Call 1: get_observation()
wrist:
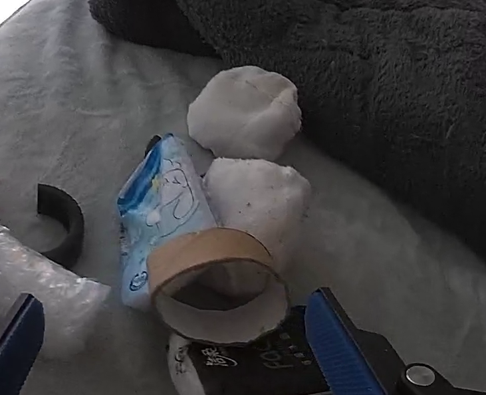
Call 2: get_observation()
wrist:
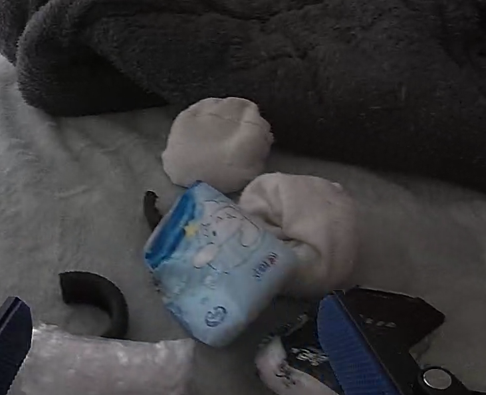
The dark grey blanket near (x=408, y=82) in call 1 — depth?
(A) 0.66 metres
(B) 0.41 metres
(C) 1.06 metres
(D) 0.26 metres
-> D
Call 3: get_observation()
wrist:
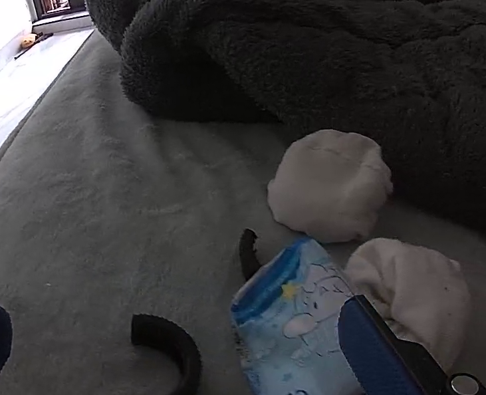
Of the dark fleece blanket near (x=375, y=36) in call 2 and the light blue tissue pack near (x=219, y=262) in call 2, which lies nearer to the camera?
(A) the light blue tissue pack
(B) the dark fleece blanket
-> A
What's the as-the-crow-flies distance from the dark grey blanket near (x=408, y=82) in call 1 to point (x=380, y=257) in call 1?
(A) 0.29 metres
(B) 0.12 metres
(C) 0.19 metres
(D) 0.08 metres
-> B
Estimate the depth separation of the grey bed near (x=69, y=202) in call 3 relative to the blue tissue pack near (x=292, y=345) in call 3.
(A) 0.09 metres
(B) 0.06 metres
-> A
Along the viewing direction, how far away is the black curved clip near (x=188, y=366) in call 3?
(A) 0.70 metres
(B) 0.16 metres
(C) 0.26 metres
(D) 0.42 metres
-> B
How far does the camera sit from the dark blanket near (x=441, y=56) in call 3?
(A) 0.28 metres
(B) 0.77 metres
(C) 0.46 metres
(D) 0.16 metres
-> A
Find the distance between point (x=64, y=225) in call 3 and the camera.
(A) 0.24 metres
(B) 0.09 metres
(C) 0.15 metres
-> A
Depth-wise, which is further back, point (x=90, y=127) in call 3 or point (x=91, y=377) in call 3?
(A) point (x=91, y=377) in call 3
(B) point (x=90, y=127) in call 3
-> B
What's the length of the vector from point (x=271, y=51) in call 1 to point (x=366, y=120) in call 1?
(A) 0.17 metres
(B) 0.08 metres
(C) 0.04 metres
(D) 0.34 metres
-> B
